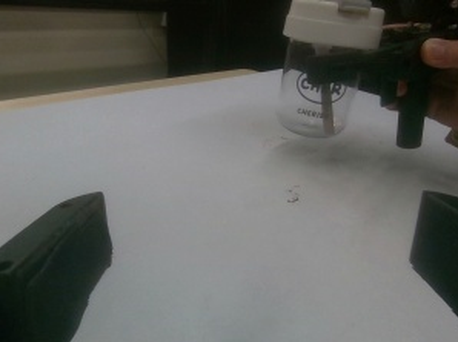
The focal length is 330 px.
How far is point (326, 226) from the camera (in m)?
0.247
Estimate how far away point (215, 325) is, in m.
0.164
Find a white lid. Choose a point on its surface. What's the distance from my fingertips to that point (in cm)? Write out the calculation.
Where the fingertips would meet: at (256, 206), depth ≈ 11.4 cm
White lid: at (323, 23), depth ≈ 26.2 cm
Forward = object depth − fingertip depth = 26.2 − 11.4 = 14.8 cm
Right of the fingertips ≈ 6.6 cm
Down from the fingertips ≈ -13.5 cm
Total distance = √(forward² + right² + down²) = √(14.8² + 6.6² + (-13.5)²) = 21.1 cm
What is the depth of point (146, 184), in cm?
27.0
